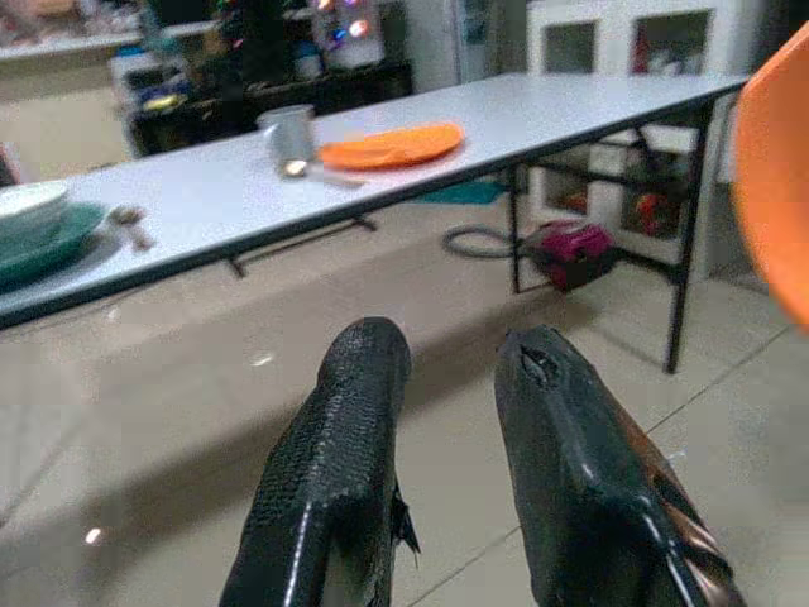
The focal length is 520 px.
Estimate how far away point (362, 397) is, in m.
0.069
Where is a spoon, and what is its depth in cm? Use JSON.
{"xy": [296, 170], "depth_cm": 72.1}
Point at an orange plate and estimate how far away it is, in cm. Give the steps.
Pixel: (408, 146)
Opposite edges: (321, 160), (463, 139)
Span in pixels = √((463 - 321)² + (160 - 139)²) = 144 px
True span ≈ 21.4 cm
Distance = focal length · true span / span in pixels = 520 · 21.4 / 144 = 77.3 cm
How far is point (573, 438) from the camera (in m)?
0.064
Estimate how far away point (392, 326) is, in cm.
9.5
